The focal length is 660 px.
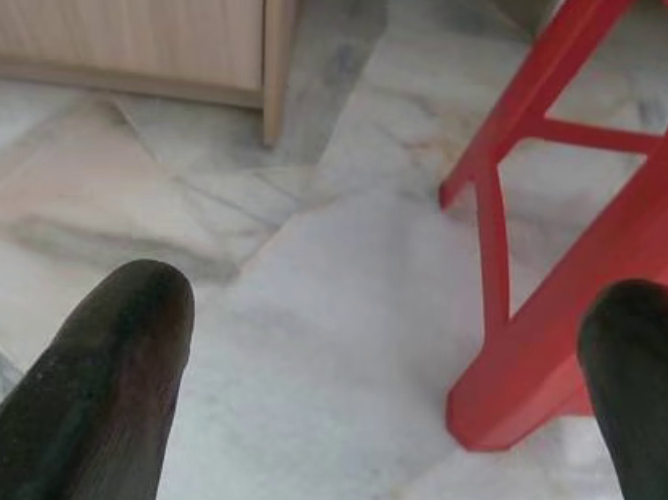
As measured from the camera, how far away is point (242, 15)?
649 mm

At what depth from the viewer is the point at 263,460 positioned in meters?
0.608

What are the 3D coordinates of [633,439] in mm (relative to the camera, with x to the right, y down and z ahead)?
(40, 25, 86)

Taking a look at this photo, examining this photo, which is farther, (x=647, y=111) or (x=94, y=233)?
(x=647, y=111)

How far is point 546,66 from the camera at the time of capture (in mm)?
587

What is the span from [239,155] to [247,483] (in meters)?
0.393

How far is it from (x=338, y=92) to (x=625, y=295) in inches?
31.98

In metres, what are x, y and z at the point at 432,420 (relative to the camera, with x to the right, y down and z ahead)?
(0.098, 0.172, 0.647)

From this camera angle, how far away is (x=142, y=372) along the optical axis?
78 mm

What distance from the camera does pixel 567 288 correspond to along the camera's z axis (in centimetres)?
46.3

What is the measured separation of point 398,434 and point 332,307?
0.502 ft

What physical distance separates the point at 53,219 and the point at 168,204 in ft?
0.408

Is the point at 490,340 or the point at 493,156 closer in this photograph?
the point at 490,340

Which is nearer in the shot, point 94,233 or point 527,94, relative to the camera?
point 527,94

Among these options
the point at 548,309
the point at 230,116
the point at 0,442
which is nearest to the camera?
the point at 0,442

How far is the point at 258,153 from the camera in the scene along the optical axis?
0.808m

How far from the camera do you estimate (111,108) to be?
32.41 inches

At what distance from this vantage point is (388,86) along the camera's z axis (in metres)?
0.894

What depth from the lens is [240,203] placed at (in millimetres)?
765

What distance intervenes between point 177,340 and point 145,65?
68.3 centimetres

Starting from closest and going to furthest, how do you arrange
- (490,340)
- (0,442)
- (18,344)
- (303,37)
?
1. (0,442)
2. (490,340)
3. (18,344)
4. (303,37)

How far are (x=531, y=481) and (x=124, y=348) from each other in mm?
630

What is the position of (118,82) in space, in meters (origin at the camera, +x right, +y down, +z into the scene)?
(-0.247, -0.191, 0.760)
